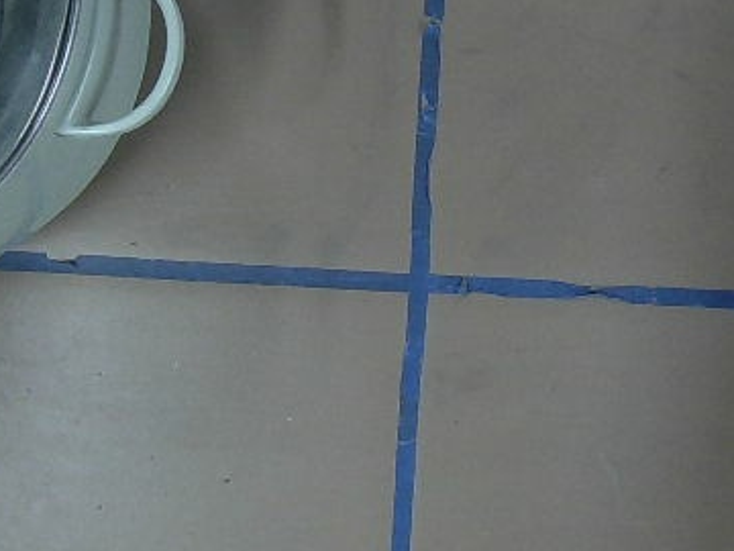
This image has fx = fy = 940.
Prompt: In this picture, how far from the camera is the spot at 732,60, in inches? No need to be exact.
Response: 19 inches.

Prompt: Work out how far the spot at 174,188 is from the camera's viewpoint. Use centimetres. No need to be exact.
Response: 48 centimetres.

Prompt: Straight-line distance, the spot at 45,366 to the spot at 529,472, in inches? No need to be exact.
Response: 10 inches.

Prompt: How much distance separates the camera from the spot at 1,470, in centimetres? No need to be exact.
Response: 49 centimetres.

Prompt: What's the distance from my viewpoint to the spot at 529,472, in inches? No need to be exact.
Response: 20 inches.

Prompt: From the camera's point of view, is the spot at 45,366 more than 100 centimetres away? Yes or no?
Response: No.

